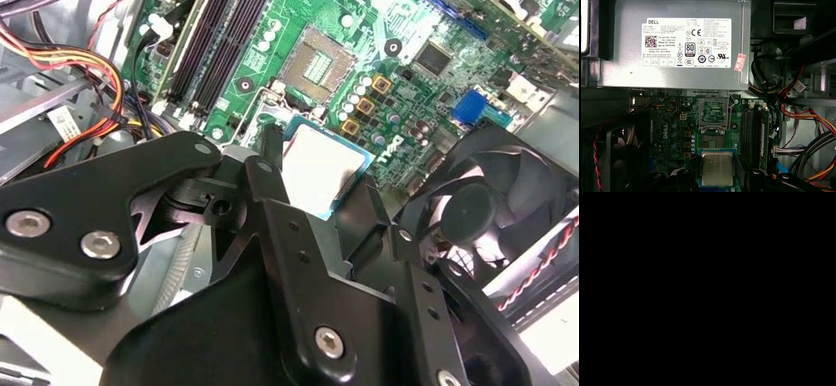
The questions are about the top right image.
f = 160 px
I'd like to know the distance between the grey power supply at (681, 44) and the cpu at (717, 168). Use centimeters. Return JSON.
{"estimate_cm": 11.9}
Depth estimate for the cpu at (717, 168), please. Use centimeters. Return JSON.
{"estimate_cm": 15.0}
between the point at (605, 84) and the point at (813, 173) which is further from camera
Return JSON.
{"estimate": "point at (813, 173)"}
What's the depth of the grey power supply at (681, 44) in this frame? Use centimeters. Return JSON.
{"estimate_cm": 13.6}
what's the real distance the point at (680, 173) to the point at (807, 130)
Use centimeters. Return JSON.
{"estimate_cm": 27.7}
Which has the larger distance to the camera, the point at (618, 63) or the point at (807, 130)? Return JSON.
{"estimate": "point at (807, 130)"}
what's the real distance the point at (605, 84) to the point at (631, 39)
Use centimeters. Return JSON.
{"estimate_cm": 4.5}
